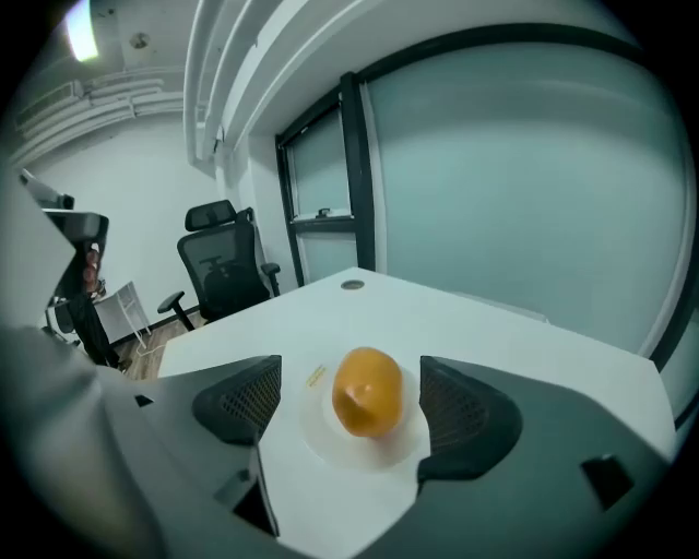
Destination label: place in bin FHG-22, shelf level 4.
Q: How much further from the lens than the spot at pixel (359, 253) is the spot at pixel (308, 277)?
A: 0.806 m
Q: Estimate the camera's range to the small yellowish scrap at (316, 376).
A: 0.219 m
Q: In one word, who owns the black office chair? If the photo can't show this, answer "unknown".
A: Unknown
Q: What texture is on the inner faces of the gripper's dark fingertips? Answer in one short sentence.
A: They have a fine mesh-like grid texture.
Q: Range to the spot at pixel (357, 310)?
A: 0.372 m
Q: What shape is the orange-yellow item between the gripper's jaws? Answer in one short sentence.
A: It is a rounded, slightly elongated shape, like an egg.
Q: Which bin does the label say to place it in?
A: Bin FHG-22
